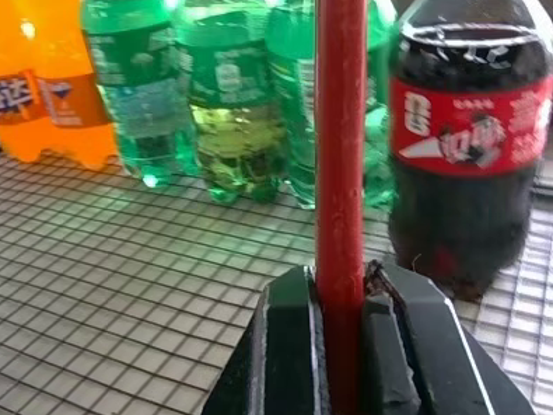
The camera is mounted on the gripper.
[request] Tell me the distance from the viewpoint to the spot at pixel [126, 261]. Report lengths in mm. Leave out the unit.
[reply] 294
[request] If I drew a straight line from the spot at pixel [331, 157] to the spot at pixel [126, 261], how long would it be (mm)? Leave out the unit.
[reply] 236
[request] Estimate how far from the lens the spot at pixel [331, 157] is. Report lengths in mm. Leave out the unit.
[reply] 77
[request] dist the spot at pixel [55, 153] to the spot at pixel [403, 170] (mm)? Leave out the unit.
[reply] 288
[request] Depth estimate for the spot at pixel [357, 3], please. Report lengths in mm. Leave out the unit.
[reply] 75
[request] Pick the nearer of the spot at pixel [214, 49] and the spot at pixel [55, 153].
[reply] spot at pixel [214, 49]
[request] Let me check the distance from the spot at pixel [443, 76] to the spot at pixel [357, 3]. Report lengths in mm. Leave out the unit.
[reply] 139
